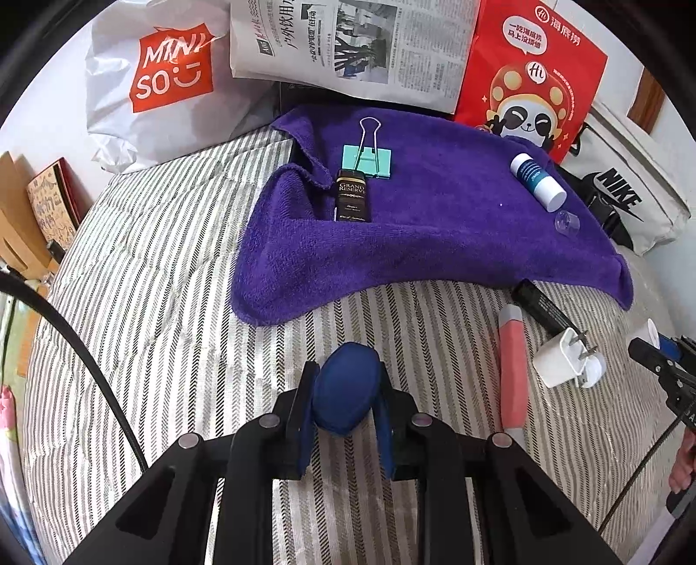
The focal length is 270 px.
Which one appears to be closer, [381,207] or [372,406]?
[372,406]

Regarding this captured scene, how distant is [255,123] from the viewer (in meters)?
0.255

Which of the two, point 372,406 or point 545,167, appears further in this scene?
point 545,167

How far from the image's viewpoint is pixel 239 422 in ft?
0.372

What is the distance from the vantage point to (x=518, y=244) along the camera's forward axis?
141mm

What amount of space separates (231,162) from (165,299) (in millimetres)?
161

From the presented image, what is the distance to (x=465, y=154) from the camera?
0.864 feet

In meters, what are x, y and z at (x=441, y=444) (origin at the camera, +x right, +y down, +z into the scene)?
(0.027, 0.040, 0.063)

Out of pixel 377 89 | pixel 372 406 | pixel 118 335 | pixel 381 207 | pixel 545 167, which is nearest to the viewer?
pixel 372 406

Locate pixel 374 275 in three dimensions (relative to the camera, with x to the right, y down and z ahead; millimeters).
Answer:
(18, -15, 153)

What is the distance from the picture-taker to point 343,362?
9.5 cm

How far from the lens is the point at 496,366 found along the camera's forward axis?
139 mm

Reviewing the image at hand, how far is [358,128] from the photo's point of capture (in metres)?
0.244

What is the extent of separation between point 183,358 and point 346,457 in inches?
3.95

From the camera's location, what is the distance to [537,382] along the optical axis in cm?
13.4

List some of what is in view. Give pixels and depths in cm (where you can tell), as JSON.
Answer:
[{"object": "green binder clip", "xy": [368, 159], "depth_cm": 20.5}, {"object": "newspaper", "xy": [353, 44]}, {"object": "white Miniso bag", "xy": [165, 78]}, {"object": "purple towel", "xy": [435, 226]}, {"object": "red panda bag", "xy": [531, 74]}]

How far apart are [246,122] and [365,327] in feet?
0.893

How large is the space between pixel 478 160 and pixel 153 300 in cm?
35.6
